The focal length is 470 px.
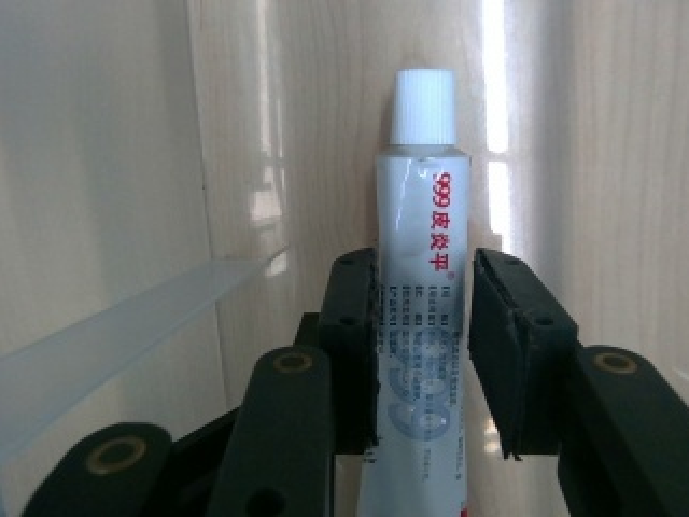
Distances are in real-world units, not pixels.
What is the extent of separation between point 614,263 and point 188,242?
12.0 cm

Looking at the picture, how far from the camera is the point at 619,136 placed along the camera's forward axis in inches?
4.68

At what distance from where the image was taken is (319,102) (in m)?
0.124

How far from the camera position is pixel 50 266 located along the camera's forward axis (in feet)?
0.459

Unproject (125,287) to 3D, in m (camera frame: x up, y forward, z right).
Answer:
(-0.008, 0.139, -0.062)

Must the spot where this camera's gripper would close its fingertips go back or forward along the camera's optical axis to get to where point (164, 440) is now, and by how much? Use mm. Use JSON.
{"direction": "back", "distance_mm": 49}

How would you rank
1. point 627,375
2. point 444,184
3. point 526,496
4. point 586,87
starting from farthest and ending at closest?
point 526,496 → point 586,87 → point 444,184 → point 627,375

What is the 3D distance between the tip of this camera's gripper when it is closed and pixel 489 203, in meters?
0.034

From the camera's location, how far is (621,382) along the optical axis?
6.2 cm

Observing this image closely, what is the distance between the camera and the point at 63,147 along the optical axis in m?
0.134

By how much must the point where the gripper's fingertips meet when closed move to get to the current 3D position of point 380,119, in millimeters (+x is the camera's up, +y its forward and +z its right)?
(43, 12, -9)

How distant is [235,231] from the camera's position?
0.436ft

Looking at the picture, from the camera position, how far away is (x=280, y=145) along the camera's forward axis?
12.7cm

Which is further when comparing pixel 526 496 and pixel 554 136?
pixel 526 496

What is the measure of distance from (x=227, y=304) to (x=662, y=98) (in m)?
0.131

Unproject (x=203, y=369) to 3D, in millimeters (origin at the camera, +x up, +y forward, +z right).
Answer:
(-33, 143, -41)

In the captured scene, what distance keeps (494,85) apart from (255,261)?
3.16 inches

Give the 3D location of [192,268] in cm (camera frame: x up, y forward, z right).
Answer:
(-0.3, 13.6, -4.2)

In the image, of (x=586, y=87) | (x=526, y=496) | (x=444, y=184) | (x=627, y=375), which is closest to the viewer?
(x=627, y=375)

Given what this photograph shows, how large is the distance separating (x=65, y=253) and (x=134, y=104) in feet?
0.153

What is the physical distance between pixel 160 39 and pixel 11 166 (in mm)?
54

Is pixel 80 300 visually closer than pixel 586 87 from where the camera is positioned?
No

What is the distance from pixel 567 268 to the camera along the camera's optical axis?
0.127 meters

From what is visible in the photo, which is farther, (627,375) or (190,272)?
(190,272)

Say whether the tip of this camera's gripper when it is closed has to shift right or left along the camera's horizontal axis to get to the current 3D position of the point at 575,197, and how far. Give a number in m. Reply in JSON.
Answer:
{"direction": "right", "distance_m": 0.045}

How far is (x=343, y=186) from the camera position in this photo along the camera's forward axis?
0.127 m

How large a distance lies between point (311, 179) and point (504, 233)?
55 millimetres
